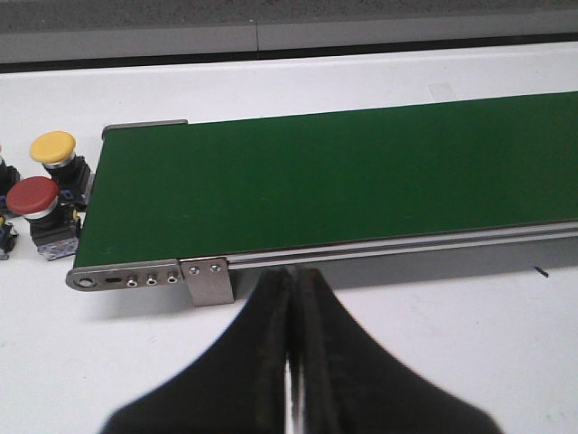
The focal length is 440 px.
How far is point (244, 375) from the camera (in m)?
0.069
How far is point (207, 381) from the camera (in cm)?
6.7
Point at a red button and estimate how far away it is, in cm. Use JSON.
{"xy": [35, 197], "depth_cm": 35.6}
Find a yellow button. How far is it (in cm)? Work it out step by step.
Location: (53, 150)
Edges: (30, 147), (75, 147)
Size in the image = 75 − 30 = 45 px
Actual size ≈ 3.8 cm
Depth = focal length × actual size / size in the image = 440 × 3.8 / 45 = 37.2 cm
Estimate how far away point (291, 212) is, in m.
0.351
